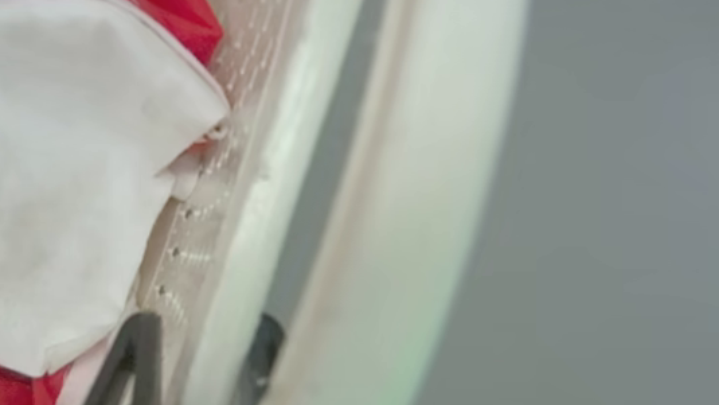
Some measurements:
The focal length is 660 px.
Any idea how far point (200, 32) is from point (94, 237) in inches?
about 2.9 inches

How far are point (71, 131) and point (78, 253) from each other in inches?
about 1.5 inches

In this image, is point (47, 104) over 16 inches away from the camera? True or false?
false

